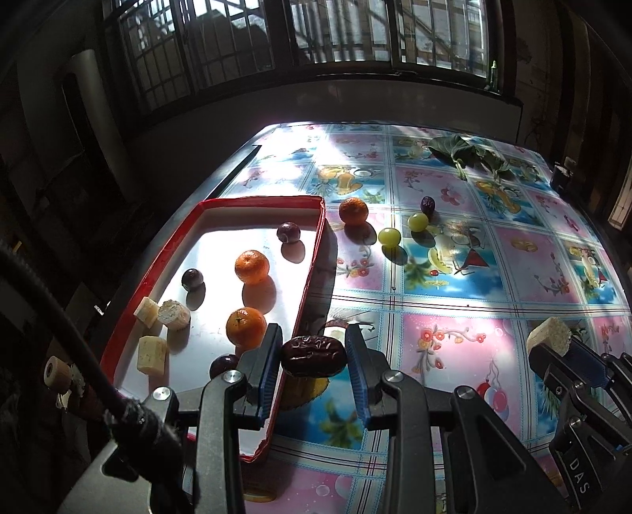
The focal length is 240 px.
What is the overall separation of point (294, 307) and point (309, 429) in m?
0.116

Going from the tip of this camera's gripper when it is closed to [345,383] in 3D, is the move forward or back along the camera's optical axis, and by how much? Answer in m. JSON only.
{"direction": "forward", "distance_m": 0.050}

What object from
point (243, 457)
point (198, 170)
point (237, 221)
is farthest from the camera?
point (198, 170)

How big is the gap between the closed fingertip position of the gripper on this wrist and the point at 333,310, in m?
0.101

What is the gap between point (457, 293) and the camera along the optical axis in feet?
0.724

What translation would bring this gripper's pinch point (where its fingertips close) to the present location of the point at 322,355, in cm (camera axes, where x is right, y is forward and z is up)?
(0.4, -2.6, -0.5)

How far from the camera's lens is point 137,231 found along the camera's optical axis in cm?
118.3

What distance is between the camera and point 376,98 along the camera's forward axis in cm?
102.2

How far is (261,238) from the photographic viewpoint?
30.9cm

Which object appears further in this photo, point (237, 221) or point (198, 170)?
point (198, 170)

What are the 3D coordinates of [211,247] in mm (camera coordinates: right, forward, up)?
(-140, 313, 27)

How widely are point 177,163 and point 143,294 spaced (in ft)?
5.463

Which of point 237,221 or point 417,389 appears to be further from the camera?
point 237,221

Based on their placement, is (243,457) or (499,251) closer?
(243,457)

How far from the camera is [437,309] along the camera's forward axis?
213 mm

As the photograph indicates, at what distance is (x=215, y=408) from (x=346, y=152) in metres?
0.506

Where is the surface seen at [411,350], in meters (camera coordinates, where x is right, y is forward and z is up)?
(0.085, 0.190, -0.072)

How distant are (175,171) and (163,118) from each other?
17.19 inches

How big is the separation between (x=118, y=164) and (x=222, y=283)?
5.855ft

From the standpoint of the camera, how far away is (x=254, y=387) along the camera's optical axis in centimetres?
7.4

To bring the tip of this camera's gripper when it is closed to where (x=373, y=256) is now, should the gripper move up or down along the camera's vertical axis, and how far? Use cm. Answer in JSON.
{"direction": "up", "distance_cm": 4.7}

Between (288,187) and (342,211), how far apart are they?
0.144 m

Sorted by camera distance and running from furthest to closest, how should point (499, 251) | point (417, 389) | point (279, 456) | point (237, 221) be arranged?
point (237, 221), point (499, 251), point (279, 456), point (417, 389)

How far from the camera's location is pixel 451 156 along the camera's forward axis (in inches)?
15.95

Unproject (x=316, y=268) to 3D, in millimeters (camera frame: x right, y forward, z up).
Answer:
(3, 268, -1)

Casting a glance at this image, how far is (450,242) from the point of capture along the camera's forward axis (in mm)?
267

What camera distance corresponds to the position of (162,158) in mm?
1448
